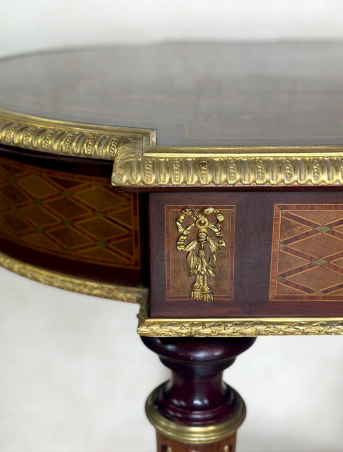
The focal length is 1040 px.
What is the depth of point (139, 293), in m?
0.969
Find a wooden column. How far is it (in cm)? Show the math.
Position in the image: (196, 394)
Endpoints: (193, 451), (199, 338)
Span in the image = sqrt((199 - 193)^2 + (451 - 338)^2) = 113 px
Physical span: about 11.4 cm
Depth = focal length * physical span / span in the image = 1040 * 11.4 / 113 = 104.9 cm
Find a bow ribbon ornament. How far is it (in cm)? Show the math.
Position in the image: (201, 248)
Endpoints: (200, 209), (203, 301)
Span in the image = sqrt((203 - 200)^2 + (301 - 209)^2) = 92 px
Physical span: about 7.8 cm
Depth = focal length * physical span / span in the image = 1040 * 7.8 / 92 = 88.2 cm
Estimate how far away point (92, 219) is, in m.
0.954
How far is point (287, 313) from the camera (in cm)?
91.9
